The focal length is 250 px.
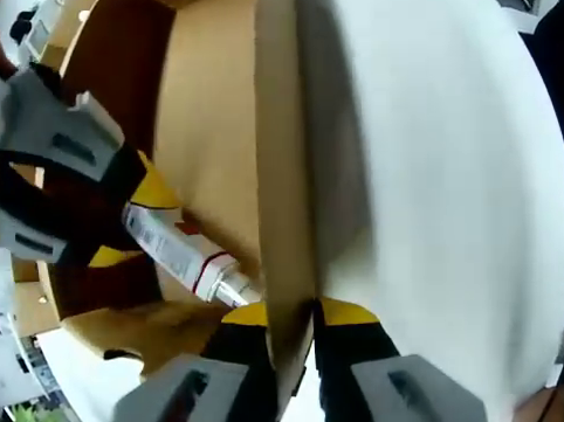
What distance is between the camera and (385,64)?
134 mm

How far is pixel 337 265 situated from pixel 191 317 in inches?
4.25

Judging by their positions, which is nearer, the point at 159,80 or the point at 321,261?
the point at 321,261

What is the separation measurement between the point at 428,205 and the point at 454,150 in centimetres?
4.0

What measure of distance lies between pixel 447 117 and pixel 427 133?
2.0cm

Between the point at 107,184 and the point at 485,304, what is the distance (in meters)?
0.250

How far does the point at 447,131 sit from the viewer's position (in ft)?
0.406

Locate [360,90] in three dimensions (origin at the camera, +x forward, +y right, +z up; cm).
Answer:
(14.0, 5.1, 7.7)

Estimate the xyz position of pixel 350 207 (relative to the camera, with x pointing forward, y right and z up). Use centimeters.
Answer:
(14.4, 4.1, 0.2)

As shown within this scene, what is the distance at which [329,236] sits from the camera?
0.148m

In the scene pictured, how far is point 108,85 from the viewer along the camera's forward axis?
15.4cm

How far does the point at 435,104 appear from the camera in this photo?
0.125m

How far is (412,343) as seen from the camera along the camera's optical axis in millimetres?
131

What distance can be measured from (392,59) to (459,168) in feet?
0.283

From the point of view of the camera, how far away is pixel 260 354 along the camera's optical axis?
7.1cm

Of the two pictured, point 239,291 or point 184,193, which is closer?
point 239,291

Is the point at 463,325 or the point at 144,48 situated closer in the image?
the point at 463,325

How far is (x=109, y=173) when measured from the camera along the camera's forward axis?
11.5 centimetres

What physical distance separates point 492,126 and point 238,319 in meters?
0.186

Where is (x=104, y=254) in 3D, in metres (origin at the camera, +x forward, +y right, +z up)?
(0.143, -0.128, -0.034)

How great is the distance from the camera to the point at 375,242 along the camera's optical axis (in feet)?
0.460
